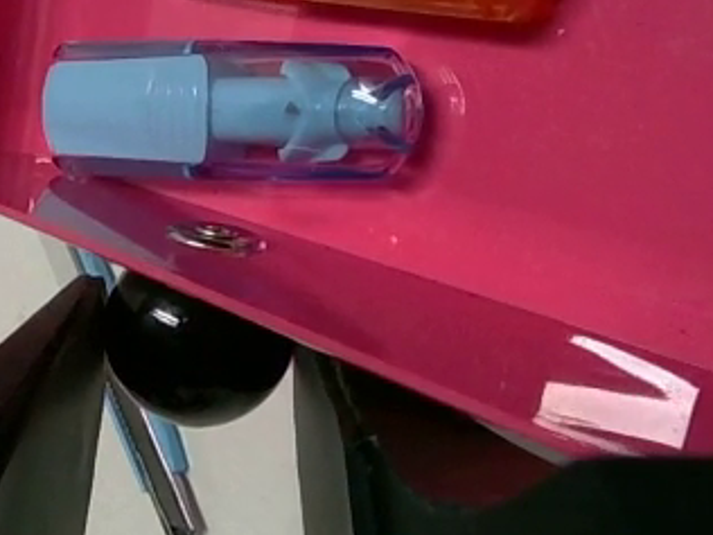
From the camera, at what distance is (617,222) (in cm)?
12.1

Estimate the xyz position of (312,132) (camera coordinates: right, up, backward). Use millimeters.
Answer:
(-7, 20, -133)

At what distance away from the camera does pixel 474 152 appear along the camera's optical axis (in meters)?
0.132

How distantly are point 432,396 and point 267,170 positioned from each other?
2.25 inches

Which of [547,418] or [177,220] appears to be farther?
[177,220]

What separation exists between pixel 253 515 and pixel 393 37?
0.469 feet

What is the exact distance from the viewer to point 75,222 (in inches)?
5.41

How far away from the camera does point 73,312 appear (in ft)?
0.398

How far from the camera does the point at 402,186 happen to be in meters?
0.139

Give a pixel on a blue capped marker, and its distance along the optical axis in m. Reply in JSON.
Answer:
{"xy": [229, 111], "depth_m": 0.135}

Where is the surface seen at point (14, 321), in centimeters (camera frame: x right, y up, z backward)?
(-11.9, -1.9, -29.9)

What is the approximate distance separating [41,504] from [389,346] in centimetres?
4.3

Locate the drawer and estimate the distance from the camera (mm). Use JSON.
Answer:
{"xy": [691, 168], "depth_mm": 115}

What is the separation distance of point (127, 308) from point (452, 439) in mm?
63

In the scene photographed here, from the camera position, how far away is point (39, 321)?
4.58 inches

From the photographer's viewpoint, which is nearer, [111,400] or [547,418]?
[547,418]

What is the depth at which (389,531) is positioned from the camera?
0.063 metres

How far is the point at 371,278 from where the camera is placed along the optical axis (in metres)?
0.133

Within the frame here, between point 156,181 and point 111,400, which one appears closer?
point 156,181
